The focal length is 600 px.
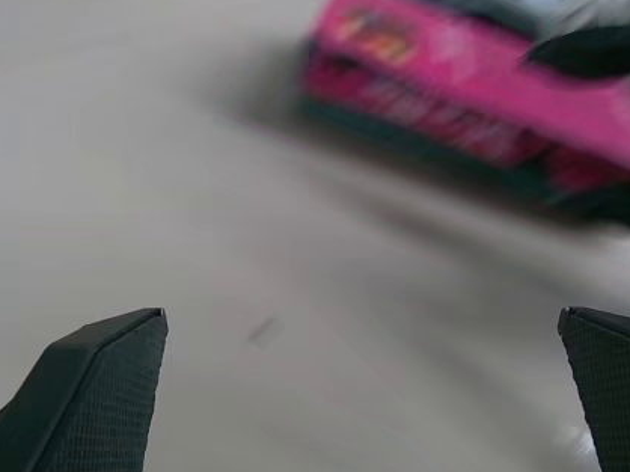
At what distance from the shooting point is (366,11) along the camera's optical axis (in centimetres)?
39.3

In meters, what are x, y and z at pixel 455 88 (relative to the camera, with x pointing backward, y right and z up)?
(-0.342, 0.079, 0.083)

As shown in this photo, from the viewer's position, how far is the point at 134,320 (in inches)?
3.52

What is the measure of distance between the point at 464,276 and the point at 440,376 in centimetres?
7.6

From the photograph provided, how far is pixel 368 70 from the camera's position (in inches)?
13.59

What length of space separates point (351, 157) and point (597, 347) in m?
0.265

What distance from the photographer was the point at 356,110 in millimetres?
362

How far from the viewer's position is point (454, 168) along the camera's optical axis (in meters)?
0.372

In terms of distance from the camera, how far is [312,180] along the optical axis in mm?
311

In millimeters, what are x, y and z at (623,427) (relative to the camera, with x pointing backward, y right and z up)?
(-81, 43, -27)

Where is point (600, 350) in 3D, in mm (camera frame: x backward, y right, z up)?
(-87, 43, -17)

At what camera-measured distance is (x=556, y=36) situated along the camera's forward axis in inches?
9.90

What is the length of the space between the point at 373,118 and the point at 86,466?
31.9 centimetres

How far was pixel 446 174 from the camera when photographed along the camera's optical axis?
0.368 m

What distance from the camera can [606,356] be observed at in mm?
85

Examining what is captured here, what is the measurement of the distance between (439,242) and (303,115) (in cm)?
12.4

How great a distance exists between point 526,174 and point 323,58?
5.52 inches

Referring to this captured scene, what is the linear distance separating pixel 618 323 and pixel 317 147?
26.8cm
